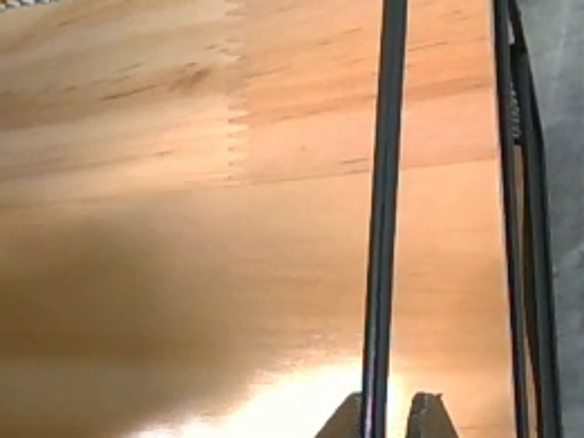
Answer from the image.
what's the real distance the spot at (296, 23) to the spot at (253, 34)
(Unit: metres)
0.011 metres.
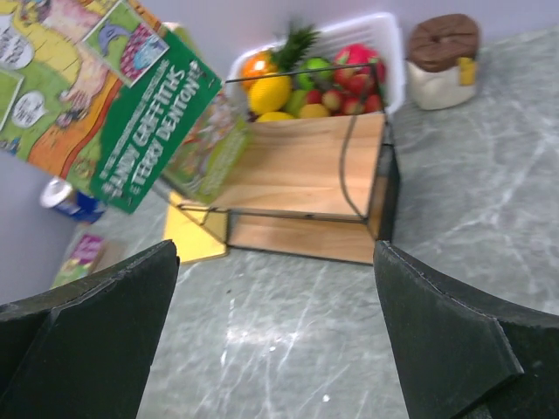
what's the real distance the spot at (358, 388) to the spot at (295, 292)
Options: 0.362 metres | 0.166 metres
0.166 metres
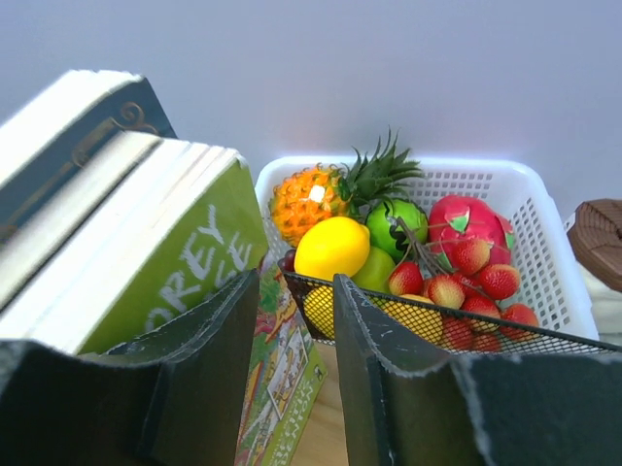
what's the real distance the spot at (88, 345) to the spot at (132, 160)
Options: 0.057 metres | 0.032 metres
0.057 metres
